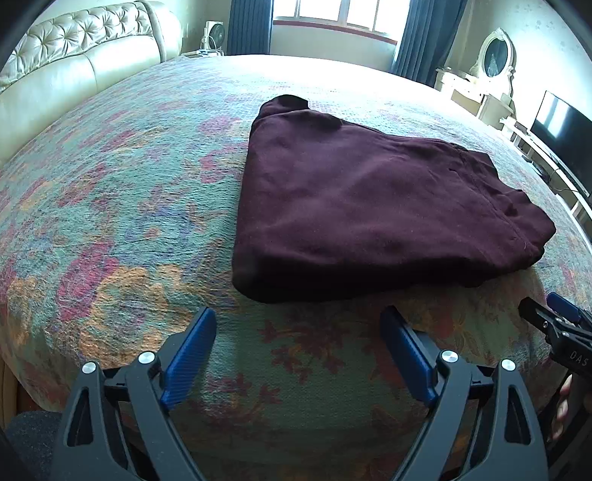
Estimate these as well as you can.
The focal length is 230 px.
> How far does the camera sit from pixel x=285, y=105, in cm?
Approx. 18.9 cm.
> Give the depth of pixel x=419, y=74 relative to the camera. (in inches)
Approx. 74.3 in.
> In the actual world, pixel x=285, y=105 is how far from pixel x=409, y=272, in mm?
Approx. 180 mm.
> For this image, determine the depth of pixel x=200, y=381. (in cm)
Approx. 7.7 cm.
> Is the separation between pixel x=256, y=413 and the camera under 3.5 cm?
No.
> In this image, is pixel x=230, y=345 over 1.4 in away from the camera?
Yes.
